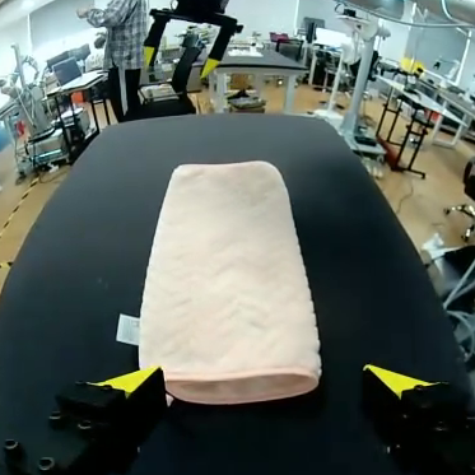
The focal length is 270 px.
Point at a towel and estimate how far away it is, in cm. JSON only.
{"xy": [229, 331], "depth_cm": 24.1}
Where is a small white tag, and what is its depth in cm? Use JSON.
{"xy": [127, 334], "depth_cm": 24.6}
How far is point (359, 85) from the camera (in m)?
1.813
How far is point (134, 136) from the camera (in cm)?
57.3
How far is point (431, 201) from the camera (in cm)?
177.5
